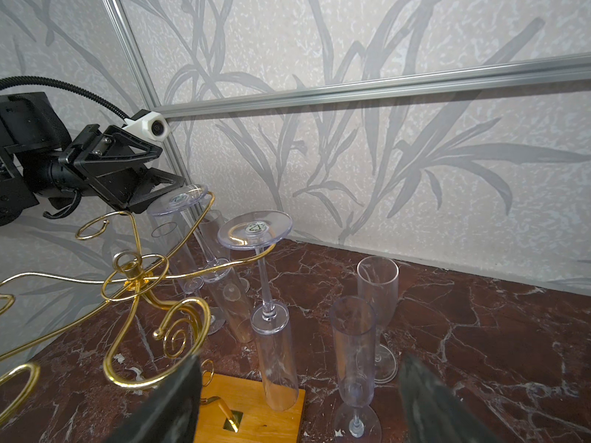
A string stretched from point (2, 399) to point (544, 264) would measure 116.9 centimetres.
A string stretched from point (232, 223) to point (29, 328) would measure 75.5 centimetres.
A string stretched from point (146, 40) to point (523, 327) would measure 110.9 centimetres.
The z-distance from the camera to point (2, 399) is 51.6 centimetres.
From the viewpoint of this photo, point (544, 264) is 52.8 centimetres away.
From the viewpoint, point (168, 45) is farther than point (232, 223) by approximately 44.2 centimetres.
